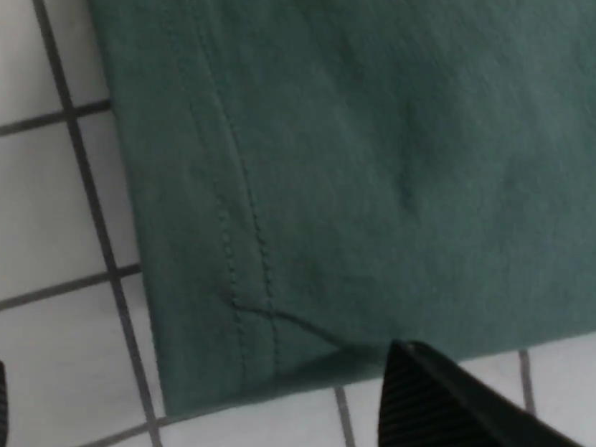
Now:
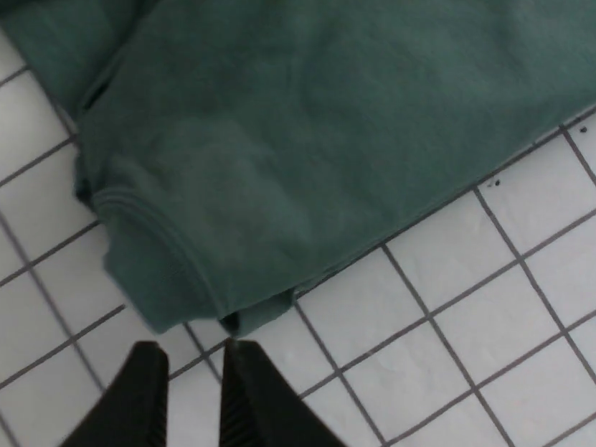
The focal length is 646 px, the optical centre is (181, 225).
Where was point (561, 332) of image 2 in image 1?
out of view
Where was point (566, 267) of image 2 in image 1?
out of view
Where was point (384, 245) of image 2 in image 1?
out of view
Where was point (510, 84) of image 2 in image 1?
out of view
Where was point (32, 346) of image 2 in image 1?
out of view
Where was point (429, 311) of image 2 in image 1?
out of view
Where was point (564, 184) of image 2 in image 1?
out of view
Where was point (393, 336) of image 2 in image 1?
out of view
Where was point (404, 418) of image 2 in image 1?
out of view
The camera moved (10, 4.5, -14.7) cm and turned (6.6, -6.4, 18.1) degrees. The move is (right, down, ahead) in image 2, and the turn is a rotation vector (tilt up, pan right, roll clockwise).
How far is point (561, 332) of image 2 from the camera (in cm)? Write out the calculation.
Match in image 1: out of view, so can't triangulate
Depth by eye ≈ 29.3 cm
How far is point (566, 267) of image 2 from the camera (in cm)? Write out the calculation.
Match in image 1: out of view, so can't triangulate
Depth by eye ≈ 29.3 cm
